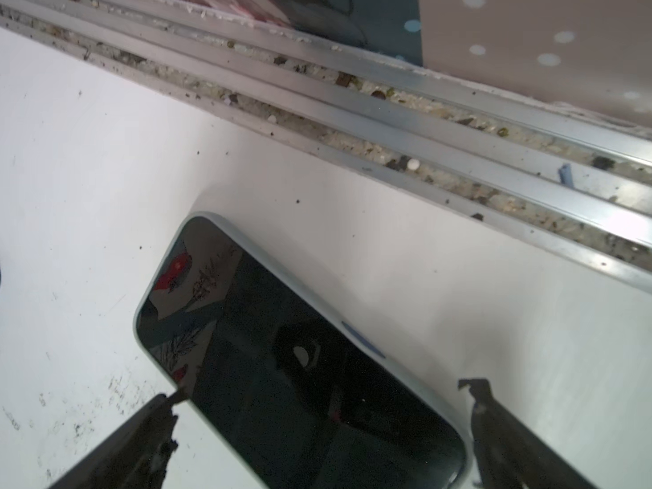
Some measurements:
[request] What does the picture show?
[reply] A dark-screened phone lies on a white surface between two dark gripper fingers, near dirty metal tracks filled with debris.
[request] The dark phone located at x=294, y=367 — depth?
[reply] About 0.126 metres
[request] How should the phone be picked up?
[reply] Grip it gently by its opposite long edges, avoiding pressure on the glass screen.
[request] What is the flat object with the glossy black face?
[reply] It is a smartphone with its dark screen facing up.
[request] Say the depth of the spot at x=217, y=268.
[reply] About 0.139 metres
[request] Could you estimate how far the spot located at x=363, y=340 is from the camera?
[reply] About 0.120 metres
